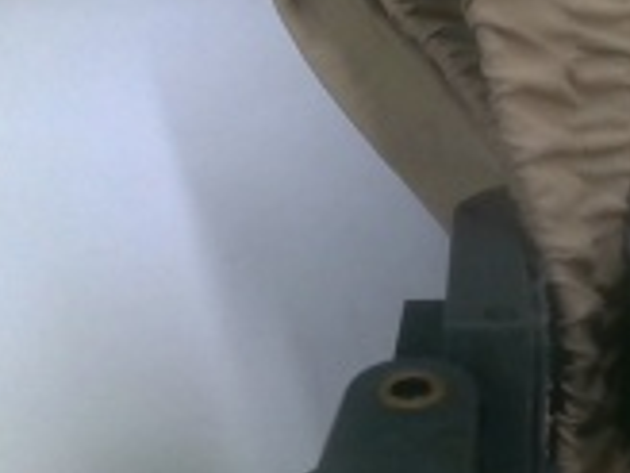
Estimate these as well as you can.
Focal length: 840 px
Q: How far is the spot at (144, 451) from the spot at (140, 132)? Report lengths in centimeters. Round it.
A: 9
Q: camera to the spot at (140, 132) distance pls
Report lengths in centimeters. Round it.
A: 23
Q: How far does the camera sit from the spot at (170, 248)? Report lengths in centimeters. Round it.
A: 21
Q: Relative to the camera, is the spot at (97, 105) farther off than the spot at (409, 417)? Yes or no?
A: yes
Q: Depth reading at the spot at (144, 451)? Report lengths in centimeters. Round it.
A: 18
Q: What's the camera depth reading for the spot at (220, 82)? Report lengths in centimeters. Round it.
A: 24
